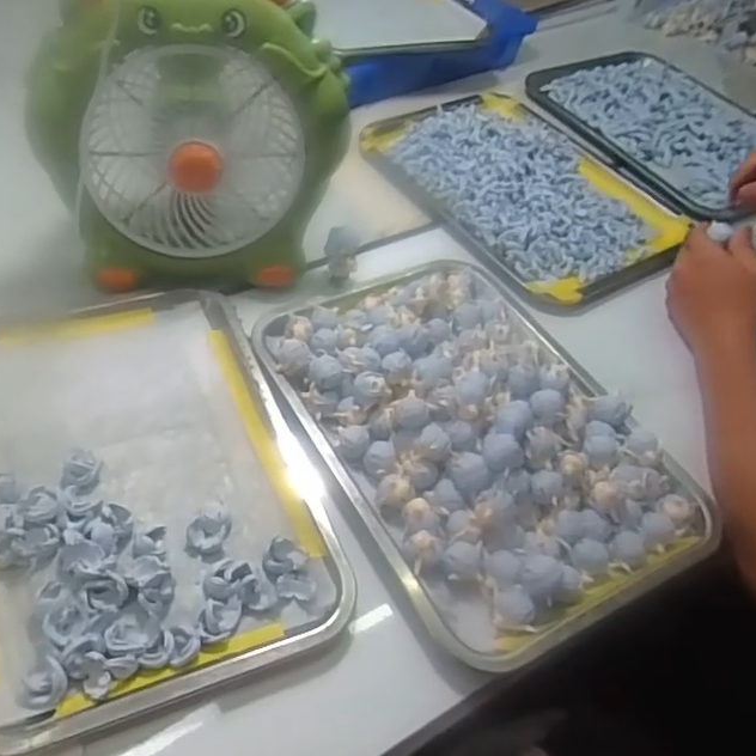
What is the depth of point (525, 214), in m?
0.78
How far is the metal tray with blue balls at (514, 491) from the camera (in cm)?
55.2
